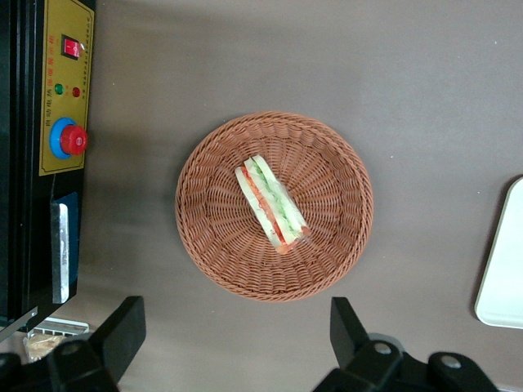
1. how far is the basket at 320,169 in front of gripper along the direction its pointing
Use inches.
13.4 in.
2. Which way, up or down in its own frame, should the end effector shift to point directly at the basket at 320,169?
Up.
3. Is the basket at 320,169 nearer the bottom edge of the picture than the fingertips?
No.
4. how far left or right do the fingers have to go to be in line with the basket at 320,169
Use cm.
Right 10.2 cm.
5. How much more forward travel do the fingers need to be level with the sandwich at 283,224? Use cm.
24.2 cm.
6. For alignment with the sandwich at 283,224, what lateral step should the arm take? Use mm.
Right 39 mm.
